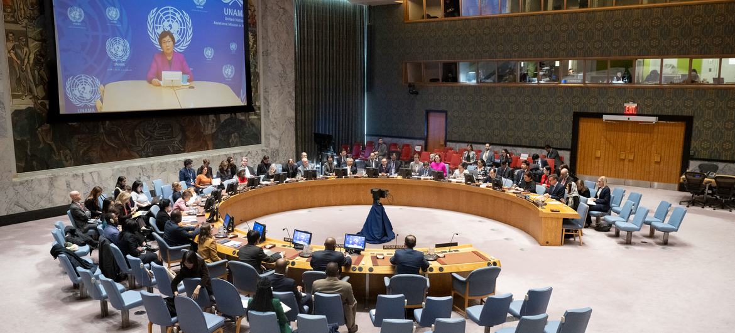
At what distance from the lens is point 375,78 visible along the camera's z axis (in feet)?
70.1

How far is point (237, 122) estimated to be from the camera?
1659 centimetres

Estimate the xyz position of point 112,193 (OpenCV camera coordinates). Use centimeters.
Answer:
(-612, 66, 1345)

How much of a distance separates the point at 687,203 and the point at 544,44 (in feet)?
20.9

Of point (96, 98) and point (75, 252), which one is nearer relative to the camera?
point (75, 252)

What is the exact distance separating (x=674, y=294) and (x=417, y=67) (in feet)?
45.0

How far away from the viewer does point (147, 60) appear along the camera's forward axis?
1358 centimetres

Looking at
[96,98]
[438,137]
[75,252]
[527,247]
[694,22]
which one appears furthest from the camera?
[438,137]

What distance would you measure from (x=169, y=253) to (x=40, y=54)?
21.2ft

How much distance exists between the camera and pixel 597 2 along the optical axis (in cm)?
1650

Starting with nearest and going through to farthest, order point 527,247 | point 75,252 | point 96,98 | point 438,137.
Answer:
1. point 75,252
2. point 527,247
3. point 96,98
4. point 438,137

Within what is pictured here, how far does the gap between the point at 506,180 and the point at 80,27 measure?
10134 millimetres

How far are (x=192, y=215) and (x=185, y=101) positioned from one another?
5.57m

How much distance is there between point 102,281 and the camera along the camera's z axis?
21.5 ft

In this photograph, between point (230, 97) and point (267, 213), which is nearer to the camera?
point (267, 213)

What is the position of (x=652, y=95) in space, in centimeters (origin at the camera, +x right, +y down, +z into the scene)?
(821, -205, 1611)

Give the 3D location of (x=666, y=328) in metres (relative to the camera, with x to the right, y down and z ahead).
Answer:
(3.78, 2.05, 7.08)

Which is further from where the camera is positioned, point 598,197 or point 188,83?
point 188,83

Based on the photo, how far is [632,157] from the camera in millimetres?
16719

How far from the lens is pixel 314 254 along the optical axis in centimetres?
724

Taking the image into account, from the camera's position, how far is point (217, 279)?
21.1 feet

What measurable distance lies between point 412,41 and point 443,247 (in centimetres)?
1306

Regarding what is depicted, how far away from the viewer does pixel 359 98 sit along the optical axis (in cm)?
2130
